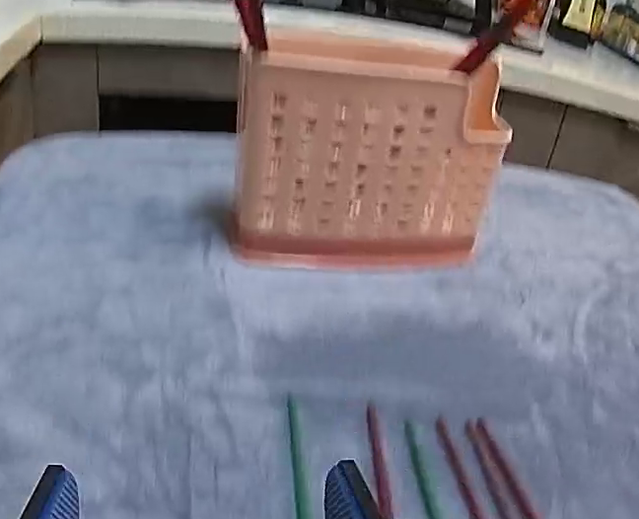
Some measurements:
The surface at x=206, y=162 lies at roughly 52.6 centimetres from the camera.
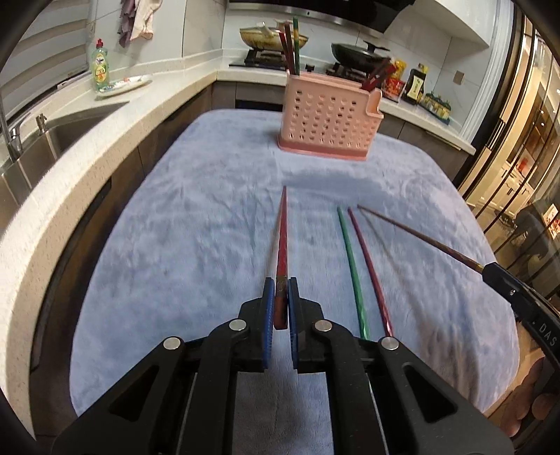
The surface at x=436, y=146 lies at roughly 80.4 centimetres from the camera.
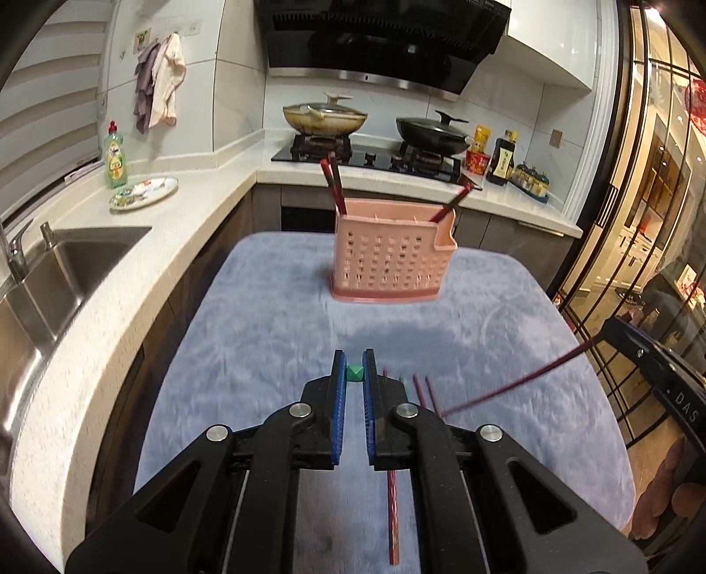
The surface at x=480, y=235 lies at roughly 90.0 centimetres from the camera.
